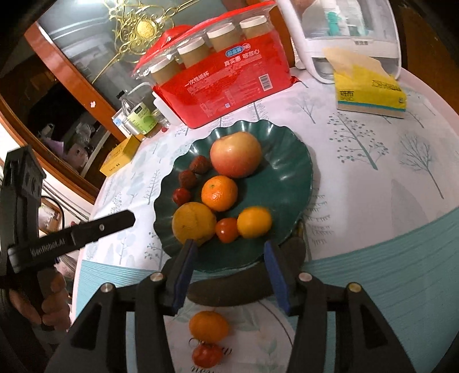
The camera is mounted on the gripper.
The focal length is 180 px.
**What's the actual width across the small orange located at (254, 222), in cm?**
3.5 centimeters

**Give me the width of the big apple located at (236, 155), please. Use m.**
0.066 meters

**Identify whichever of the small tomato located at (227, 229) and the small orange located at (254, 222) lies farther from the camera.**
the small tomato

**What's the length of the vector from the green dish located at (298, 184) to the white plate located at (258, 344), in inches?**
7.1 inches

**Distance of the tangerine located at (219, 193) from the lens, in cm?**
20.4 centimeters

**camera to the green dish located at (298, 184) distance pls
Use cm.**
18.7 centimeters

